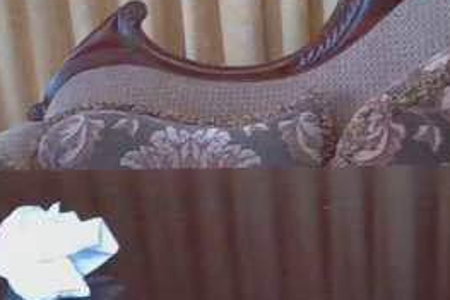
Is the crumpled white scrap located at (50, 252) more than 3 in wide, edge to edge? no
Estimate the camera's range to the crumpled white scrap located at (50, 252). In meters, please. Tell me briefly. The camera sees the crumpled white scrap located at (50, 252) at a depth of 0.360 m.
